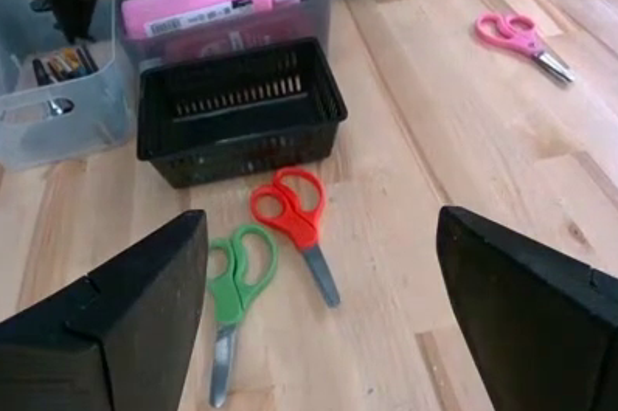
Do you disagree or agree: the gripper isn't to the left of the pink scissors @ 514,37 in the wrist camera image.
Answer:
Disagree
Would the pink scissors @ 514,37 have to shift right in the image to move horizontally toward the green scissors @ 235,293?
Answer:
No
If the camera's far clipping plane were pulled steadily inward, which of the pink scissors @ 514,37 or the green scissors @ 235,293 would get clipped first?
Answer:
The pink scissors
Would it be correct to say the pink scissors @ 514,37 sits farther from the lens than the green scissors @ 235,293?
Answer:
Yes
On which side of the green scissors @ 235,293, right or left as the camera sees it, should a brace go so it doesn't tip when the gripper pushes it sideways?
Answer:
Left
